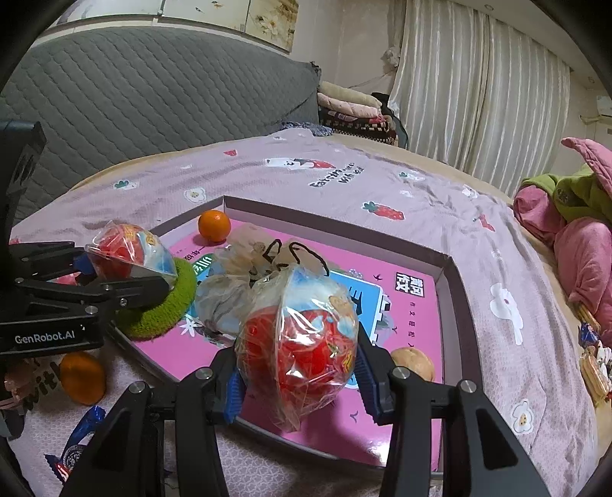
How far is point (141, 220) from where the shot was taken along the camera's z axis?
28.0 cm

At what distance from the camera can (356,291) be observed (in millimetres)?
209

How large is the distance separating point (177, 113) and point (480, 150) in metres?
2.691

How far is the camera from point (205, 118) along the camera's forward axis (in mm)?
755

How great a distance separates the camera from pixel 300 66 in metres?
1.186

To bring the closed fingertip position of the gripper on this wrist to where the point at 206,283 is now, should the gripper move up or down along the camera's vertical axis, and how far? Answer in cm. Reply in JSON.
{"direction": "up", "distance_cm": 2.5}

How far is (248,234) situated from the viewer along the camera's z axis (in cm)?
17.0

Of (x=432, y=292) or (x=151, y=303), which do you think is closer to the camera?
(x=151, y=303)

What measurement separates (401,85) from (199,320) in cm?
280.7

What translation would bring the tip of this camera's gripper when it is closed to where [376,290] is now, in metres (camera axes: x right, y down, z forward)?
(0.067, -0.015, 0.083)

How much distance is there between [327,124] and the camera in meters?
1.653

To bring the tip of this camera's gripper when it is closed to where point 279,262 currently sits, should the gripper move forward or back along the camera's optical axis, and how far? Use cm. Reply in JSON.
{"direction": "forward", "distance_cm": 3.2}

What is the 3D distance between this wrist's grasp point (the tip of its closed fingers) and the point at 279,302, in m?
0.051

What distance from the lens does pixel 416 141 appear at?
2109mm

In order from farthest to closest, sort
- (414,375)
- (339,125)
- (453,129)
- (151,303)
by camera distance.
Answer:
(453,129) > (339,125) > (151,303) > (414,375)

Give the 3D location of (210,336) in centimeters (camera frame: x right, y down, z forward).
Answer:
(-6.5, 4.8, 14.8)

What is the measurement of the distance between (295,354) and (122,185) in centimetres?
53.5

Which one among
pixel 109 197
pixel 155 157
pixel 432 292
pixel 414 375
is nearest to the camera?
pixel 414 375

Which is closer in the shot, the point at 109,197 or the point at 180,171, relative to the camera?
the point at 109,197

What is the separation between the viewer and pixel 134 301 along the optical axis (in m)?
0.116

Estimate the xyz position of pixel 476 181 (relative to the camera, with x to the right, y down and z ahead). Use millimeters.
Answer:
(936, -467, 962)

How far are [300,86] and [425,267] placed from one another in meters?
1.595

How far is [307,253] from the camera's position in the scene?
0.168m

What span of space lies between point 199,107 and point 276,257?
91.9 centimetres

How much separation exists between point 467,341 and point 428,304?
2.55 inches

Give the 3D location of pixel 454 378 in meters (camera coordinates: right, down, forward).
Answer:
(0.105, 0.077, 0.126)
